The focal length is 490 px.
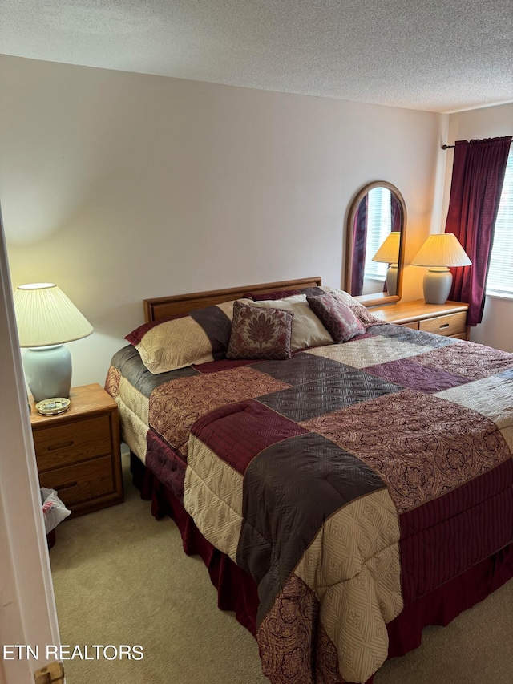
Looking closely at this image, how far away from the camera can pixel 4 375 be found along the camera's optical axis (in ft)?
1.90

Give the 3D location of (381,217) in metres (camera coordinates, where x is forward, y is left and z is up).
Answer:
(4.12, -1.04, 1.04)

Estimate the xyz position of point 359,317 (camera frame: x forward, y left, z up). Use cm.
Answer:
(353, -74, 17)

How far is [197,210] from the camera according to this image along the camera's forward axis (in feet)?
10.6

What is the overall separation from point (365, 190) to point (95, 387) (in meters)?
2.58

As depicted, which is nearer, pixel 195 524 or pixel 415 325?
pixel 195 524

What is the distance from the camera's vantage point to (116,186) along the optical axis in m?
2.91

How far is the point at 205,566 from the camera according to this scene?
7.25 feet

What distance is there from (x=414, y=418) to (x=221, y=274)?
1.82m

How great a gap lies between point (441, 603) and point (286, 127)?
9.89ft

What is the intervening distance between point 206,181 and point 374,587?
2.58 meters

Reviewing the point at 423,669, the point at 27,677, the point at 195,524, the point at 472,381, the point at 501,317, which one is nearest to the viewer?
the point at 27,677

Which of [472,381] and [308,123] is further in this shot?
[308,123]

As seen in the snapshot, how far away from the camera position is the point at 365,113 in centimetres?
383

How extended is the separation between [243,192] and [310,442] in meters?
2.11

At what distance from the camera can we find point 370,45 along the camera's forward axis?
94.1 inches

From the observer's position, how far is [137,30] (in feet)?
7.06

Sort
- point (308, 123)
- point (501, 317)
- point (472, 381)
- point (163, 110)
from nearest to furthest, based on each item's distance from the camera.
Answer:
point (472, 381)
point (163, 110)
point (308, 123)
point (501, 317)

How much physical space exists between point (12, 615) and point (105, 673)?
1.38m

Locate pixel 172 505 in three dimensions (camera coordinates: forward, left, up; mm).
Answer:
(2457, 418, -816)

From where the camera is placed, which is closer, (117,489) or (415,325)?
(117,489)

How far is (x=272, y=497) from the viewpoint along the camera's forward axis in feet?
5.38

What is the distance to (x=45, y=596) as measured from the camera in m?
0.66
